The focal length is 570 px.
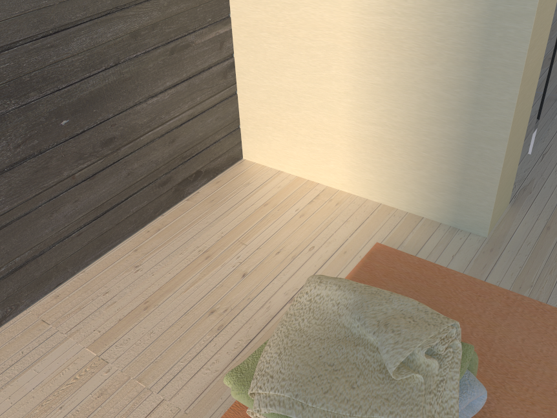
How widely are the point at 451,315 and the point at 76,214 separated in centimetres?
99

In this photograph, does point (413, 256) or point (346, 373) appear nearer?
point (346, 373)

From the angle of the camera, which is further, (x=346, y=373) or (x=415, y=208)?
(x=415, y=208)

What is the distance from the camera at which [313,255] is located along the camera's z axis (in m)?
1.60

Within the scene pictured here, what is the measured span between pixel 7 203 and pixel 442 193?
3.77 ft

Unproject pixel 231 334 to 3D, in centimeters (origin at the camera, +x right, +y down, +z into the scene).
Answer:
(-11, 30, 137)

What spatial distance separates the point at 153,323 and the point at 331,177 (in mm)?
768

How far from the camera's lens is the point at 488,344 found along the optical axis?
1310 millimetres

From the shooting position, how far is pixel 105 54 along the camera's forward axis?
143cm

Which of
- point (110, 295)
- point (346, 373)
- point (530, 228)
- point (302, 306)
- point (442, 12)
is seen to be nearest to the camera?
point (346, 373)

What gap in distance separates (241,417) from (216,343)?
0.22m

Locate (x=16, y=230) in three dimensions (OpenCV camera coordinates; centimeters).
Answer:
(-63, 5, 137)

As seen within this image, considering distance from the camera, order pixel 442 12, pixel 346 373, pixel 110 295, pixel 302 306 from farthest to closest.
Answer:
pixel 110 295
pixel 442 12
pixel 302 306
pixel 346 373

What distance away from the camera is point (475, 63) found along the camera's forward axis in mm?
1413

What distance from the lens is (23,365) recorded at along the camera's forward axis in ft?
4.30

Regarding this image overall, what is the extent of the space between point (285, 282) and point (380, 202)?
466mm

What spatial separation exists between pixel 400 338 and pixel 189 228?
0.86 m

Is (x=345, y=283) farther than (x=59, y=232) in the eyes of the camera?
No

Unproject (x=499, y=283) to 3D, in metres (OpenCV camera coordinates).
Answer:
(0.57, 0.19, 1.48)

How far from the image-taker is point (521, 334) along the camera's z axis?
1.33 meters

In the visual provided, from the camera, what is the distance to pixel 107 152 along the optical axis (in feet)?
5.03

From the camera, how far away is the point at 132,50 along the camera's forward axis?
1502 mm

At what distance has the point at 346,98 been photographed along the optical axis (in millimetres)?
1683
